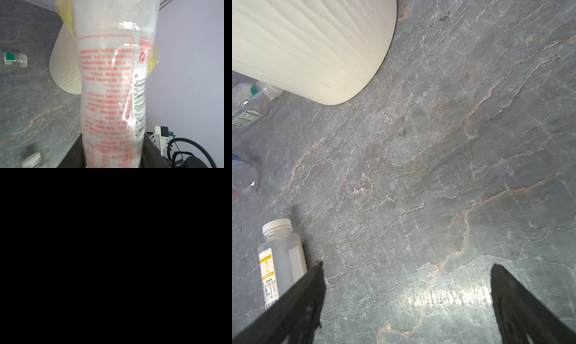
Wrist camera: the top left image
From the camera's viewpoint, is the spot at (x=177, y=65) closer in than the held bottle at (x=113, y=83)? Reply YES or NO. NO.
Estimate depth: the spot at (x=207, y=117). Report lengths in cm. About 54.6 cm.
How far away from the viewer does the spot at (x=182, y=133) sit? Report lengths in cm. About 63.0 cm.
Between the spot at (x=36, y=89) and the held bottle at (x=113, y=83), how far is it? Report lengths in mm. About 398 mm.
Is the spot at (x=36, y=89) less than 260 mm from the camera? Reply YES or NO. NO.
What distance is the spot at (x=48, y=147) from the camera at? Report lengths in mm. About 345 mm.
